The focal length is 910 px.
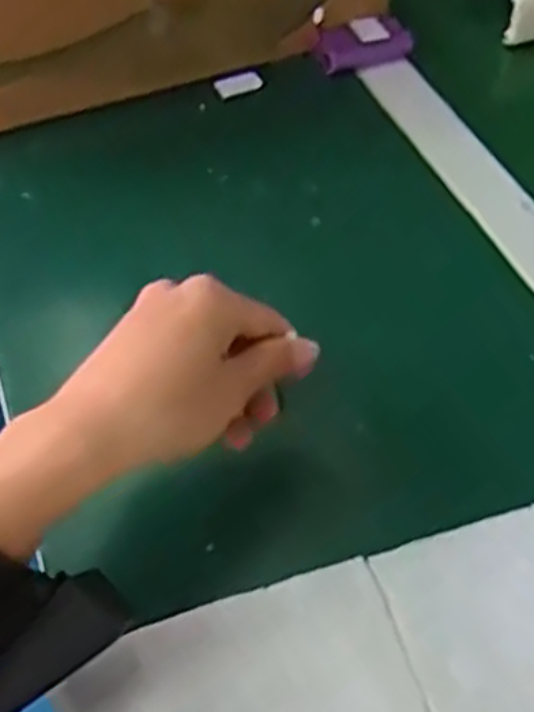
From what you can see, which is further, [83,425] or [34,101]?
[34,101]

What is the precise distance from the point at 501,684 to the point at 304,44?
1.578ft

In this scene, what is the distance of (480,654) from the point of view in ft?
1.217

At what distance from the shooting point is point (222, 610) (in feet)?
1.262

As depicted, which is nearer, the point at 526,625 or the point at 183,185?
the point at 526,625

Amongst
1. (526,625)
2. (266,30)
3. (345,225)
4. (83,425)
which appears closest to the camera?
(83,425)

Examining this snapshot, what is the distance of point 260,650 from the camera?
1.220 ft

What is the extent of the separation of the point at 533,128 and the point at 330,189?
0.246m

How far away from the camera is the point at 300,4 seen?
2.098 ft

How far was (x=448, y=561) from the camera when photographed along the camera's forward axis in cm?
39.9

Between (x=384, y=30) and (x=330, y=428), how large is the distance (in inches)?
12.33

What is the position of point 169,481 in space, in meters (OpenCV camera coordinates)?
(-0.051, 0.065, 0.469)

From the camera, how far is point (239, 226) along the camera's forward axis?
0.571 meters

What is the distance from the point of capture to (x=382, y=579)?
0.393 metres

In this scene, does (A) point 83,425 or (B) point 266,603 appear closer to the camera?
(A) point 83,425

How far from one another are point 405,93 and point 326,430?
27.4cm

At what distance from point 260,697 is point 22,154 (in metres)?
0.400

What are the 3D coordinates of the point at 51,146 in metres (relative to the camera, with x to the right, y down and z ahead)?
(-0.146, -0.142, 0.613)

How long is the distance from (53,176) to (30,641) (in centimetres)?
33.7

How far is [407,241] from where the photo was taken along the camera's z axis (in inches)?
21.79

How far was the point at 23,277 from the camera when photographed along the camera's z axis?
1.808ft

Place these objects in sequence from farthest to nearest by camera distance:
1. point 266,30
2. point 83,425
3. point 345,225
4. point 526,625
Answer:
point 266,30 → point 345,225 → point 526,625 → point 83,425

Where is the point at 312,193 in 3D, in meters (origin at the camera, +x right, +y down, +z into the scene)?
(0.028, -0.103, 0.587)
